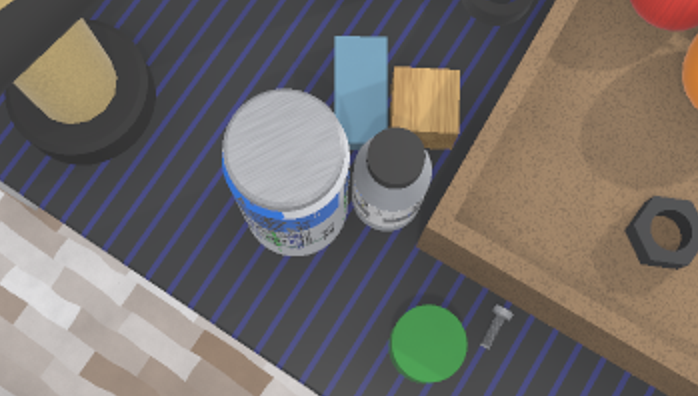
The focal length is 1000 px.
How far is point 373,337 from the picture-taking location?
23.74 inches

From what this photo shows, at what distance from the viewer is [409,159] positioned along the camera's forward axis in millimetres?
512

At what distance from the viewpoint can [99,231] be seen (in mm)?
613

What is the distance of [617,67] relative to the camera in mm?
634

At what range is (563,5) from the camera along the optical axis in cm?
56.5
